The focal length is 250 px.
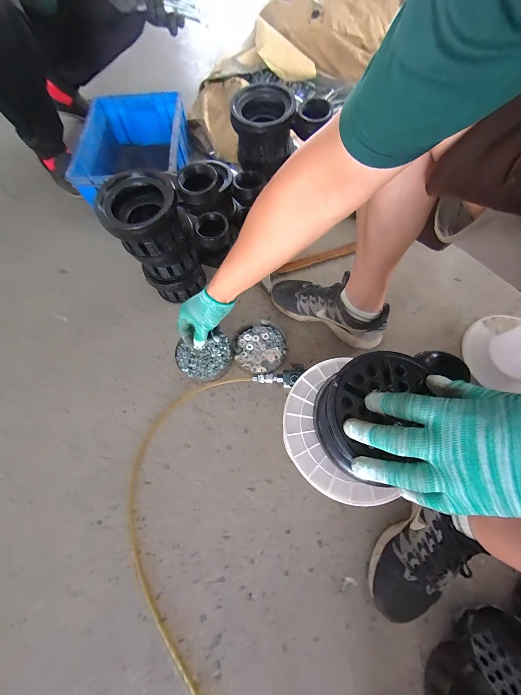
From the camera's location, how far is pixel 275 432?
1.837 feet

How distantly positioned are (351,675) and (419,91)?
0.75m

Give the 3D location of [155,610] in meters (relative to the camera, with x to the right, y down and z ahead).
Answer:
(-0.187, 0.465, 0.449)

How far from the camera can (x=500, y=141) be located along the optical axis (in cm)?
28.0

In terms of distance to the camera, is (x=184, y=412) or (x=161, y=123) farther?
(x=161, y=123)

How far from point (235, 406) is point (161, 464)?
19.5 cm

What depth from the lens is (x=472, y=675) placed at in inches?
14.53

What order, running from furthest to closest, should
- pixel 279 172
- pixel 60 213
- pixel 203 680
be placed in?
pixel 60 213, pixel 203 680, pixel 279 172

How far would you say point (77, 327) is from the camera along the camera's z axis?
66.0 cm

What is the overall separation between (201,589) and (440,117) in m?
0.71

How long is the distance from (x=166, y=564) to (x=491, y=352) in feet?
2.73

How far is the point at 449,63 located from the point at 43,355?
2.678 ft

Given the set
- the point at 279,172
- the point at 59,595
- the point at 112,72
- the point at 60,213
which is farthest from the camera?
the point at 112,72

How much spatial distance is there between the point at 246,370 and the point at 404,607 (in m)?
0.49

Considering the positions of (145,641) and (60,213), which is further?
(60,213)

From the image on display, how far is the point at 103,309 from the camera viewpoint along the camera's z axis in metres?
0.69

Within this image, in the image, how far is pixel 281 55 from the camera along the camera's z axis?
0.84 meters

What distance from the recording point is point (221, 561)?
476 millimetres

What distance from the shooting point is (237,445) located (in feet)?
1.82

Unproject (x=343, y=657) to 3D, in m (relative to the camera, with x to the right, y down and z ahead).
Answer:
(0.137, 0.509, 0.417)

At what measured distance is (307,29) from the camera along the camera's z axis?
2.748 feet

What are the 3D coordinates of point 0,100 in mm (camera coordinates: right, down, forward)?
(-639, -606, 622)

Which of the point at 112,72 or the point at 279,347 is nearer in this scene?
the point at 279,347
